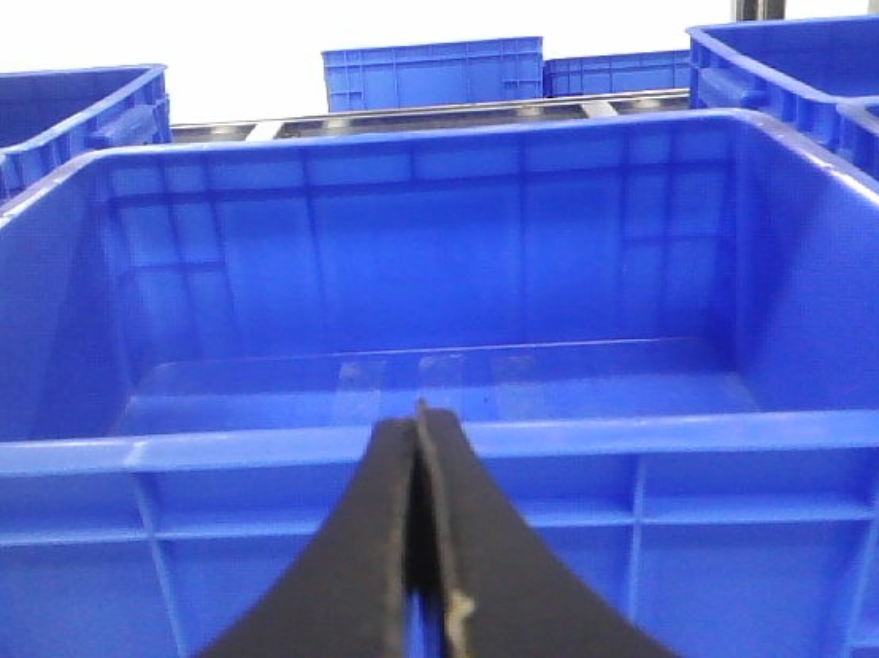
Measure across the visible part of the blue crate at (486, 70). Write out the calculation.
Physical size ~ 41.8 cm
Edge pixels: (326, 82), (541, 67)
Apparent size = sqrt((541 - 326)**2 + (82 - 67)**2) = 216 px
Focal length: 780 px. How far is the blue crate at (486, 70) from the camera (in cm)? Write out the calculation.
Depth = focal length * physical size / apparent size = 780 * 41.8 / 216 = 150.9 cm
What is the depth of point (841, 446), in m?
0.203
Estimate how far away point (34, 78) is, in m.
0.819
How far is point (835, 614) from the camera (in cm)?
23.4
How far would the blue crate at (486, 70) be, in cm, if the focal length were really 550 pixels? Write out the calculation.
Depth = focal length * physical size / apparent size = 550 * 41.8 / 216 = 106.4 cm
